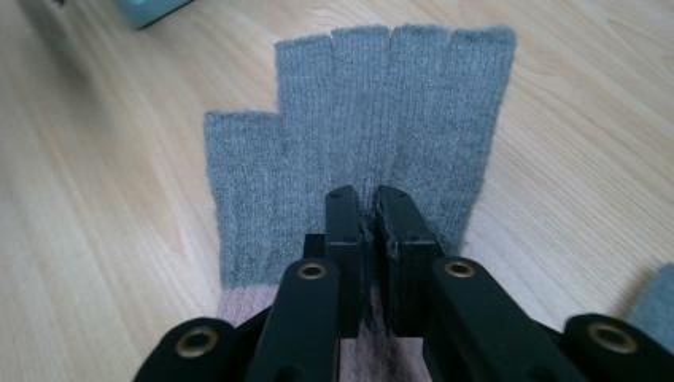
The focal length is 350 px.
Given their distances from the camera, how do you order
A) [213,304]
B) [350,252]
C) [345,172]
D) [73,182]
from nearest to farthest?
[350,252]
[345,172]
[213,304]
[73,182]

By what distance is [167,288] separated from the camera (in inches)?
6.78

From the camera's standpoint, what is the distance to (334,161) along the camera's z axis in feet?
0.417

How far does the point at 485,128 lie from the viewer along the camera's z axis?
0.123 meters

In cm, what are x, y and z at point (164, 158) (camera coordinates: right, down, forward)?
(-10.0, -1.9, 20.1)

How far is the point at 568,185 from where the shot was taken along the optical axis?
18.1 cm

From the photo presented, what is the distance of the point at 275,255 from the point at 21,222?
0.535 ft

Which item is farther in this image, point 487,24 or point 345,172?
point 487,24

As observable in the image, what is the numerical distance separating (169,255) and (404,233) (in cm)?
14.5

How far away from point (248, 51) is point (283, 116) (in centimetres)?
12.3

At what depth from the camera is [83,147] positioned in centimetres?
20.7

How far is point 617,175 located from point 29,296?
312 millimetres

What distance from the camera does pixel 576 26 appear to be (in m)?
0.221

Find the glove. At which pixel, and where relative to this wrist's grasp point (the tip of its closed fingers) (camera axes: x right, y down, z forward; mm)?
(358, 120), offset (-1, -32, 14)

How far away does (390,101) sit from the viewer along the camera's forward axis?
124 mm

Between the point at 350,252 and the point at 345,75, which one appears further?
the point at 345,75

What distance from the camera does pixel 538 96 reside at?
203mm

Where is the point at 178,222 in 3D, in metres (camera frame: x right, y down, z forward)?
(-0.085, 0.017, 0.185)
